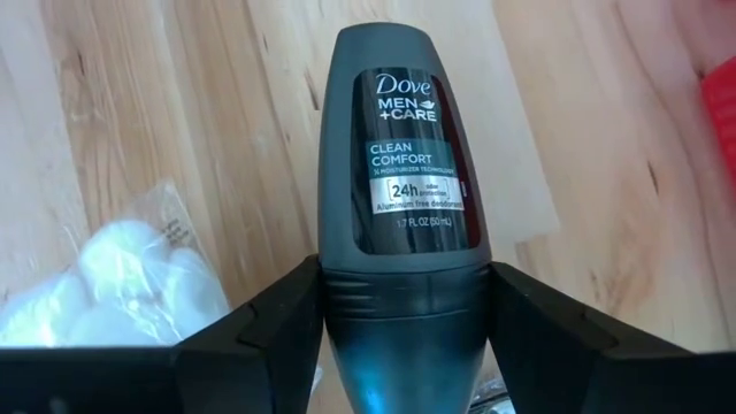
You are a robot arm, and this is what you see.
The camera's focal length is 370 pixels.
(1) what depth is the dark grey roll-on deodorant @ <401, 219> at
[millimetres]
Solution: 88 mm
(2) From this vantage point, how far off is pixel <124, 223>? [millimetres]
Solution: 114 mm
(3) quick q: pixel <382, 278> under 40 mm from the cam?
Solution: No
(4) Between the dark grey roll-on deodorant @ <401, 219> and pixel <383, 219>, what's the distance? [millimetres]
Solution: 4 mm
(5) distance from camera to pixel <552, 201>? [millimetres]
Solution: 151 mm
(6) Report the depth value at pixel <557, 122>. [millimetres]
Solution: 154 mm
(7) What is the true 3D distance from pixel <558, 154> to pixel <124, 223>? [millimetres]
Solution: 159 mm
